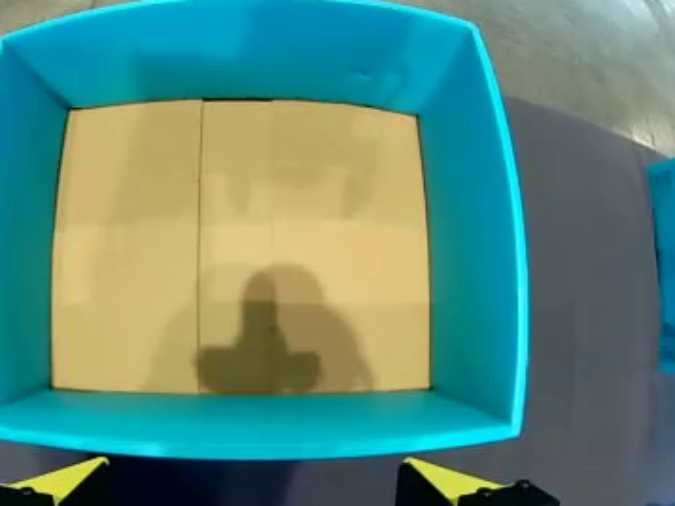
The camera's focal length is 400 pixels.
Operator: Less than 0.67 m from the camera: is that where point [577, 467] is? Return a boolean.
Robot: True
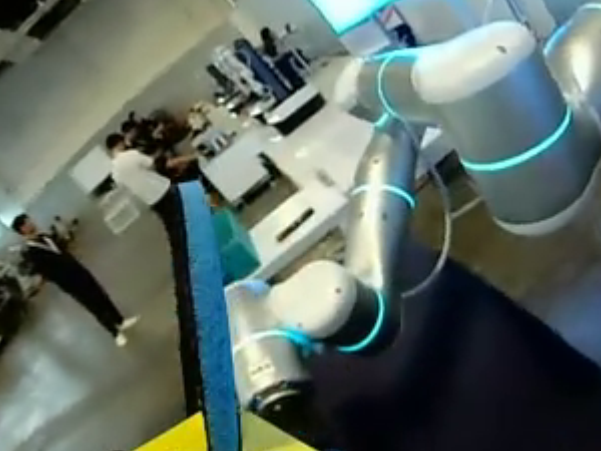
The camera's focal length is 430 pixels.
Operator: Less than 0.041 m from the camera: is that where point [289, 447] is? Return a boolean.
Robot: False
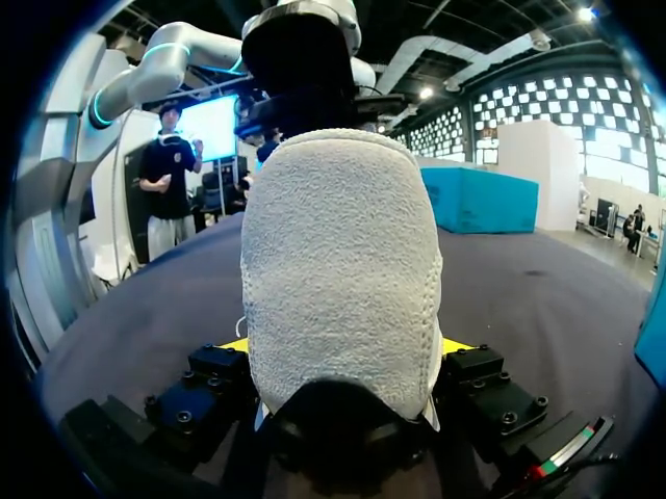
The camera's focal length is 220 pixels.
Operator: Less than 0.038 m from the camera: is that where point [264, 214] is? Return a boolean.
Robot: False
